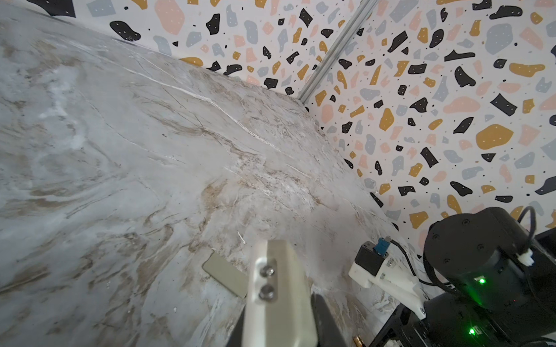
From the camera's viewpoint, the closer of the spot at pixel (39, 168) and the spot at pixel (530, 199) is the spot at pixel (39, 168).
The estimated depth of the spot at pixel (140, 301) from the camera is 19.4 cm.
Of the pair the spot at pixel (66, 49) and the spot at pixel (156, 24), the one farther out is the spot at pixel (156, 24).
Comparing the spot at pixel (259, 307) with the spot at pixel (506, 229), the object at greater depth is the spot at pixel (506, 229).
